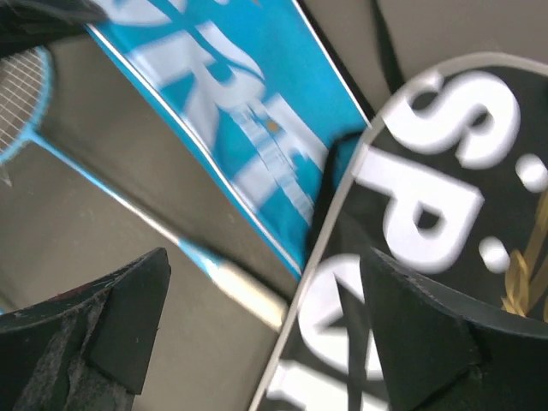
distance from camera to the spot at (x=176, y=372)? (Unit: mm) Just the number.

345

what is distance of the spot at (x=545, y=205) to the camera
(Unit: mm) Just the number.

277

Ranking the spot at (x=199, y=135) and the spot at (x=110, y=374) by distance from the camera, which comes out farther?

spot at (x=199, y=135)

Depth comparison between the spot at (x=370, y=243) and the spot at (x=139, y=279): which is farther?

spot at (x=370, y=243)

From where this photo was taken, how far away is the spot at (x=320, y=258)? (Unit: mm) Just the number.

290

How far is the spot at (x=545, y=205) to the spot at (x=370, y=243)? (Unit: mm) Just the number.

147

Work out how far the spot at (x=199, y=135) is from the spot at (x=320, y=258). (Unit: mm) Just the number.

143

